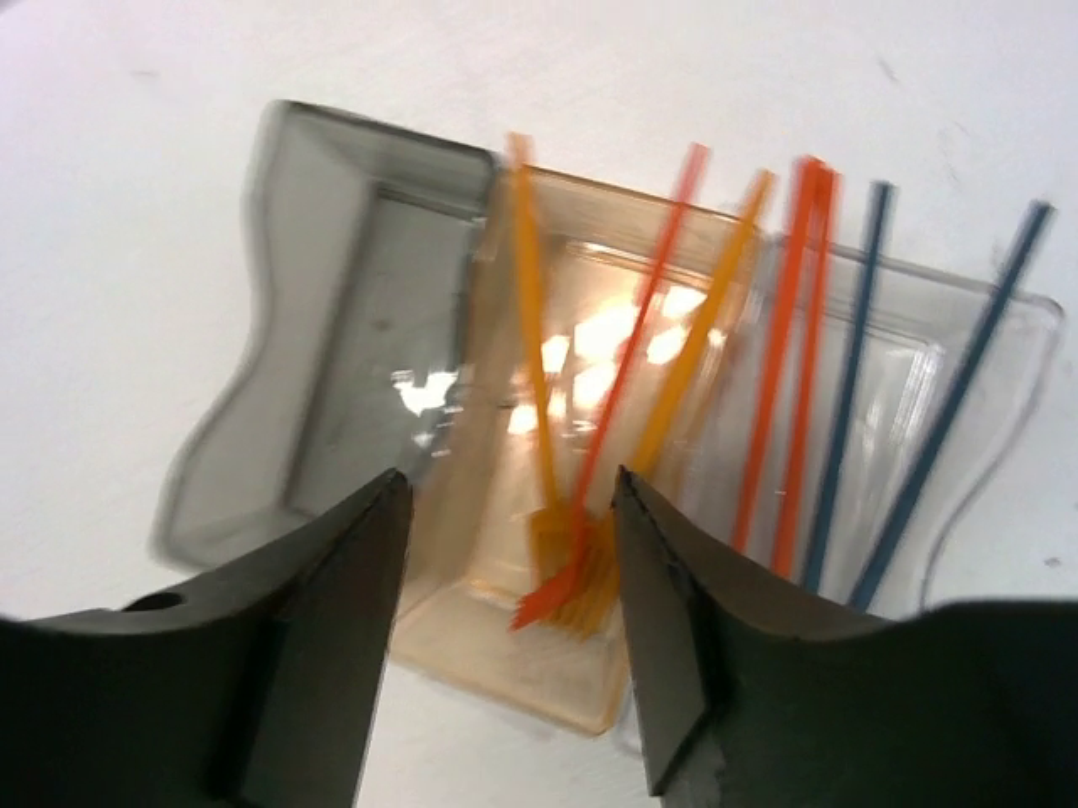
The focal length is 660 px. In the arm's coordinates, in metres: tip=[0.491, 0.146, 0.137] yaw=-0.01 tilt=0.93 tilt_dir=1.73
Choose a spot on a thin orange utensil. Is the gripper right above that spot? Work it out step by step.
Thin orange utensil: at (551, 596)
Going straight down, the gripper lands at: (587, 463)
Gap right in the image ~ -0.012 m
Gap up in the image ~ -0.051 m
Image right, in the arm's axes = (cos(yaw), sin(yaw)) = (cos(-0.01), sin(-0.01)) = (1.000, -0.010)
Image up, in the arm's axes = (-sin(yaw), cos(yaw)) = (0.010, 1.000)
Move = gap right * image right + gap up * image up = -0.012 * (1.000, -0.010) + (-0.051) * (0.010, 1.000) = (-0.013, -0.051) m
Target = tip + move = (0.491, 0.146) + (-0.013, -0.051) = (0.478, 0.095) m
Length of the move = sqrt((-0.013)**2 + (-0.051)**2) = 0.053 m
Lined up (within 0.02 m)? 0.053 >= 0.02, so no
